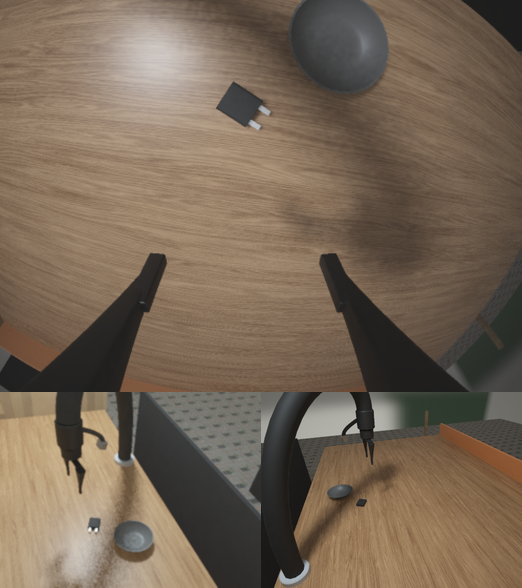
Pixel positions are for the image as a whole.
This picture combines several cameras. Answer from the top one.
Input: How far is the charger at column 241, row 105 from where the picture was taken?
A: 28.3 cm B: 44.8 cm C: 17.9 cm
Output: A: 28.3 cm
Input: please estimate depth for the bowl at column 339, row 41
A: 26.7 cm B: 17.3 cm C: 41.2 cm
Output: A: 26.7 cm
Input: Under 44 cm from the camera, point column 189, row 61?
A: No B: Yes
Output: B: Yes
Input: Camera distance of point column 478, row 234?
A: 44.5 cm B: 67.5 cm
Output: A: 44.5 cm
Input: Check which of point column 348, row 142 and point column 168, row 25 is farther from the camera.
A: point column 348, row 142 B: point column 168, row 25
Output: A: point column 348, row 142
